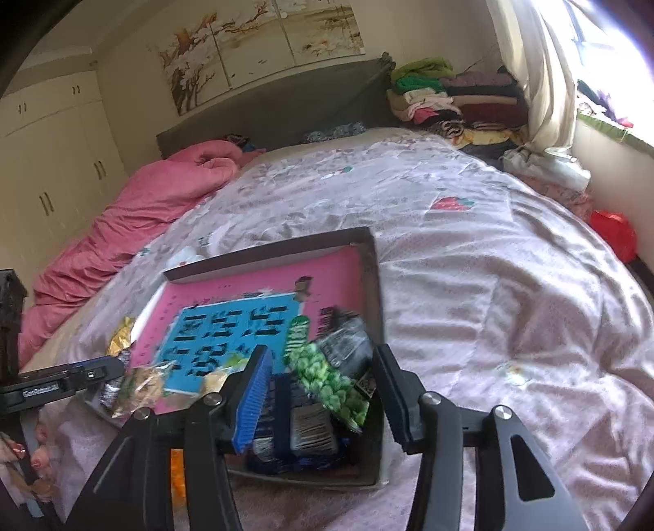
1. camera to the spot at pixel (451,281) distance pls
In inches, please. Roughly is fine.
8 in, roughly.
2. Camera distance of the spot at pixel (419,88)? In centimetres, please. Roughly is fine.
About 111 cm.
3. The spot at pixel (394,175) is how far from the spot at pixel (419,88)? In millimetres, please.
~1245 mm
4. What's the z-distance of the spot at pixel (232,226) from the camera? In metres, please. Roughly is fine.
Around 0.46 m.
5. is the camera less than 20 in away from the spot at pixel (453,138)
Nope
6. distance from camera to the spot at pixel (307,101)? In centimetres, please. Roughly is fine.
Maybe 152 cm.
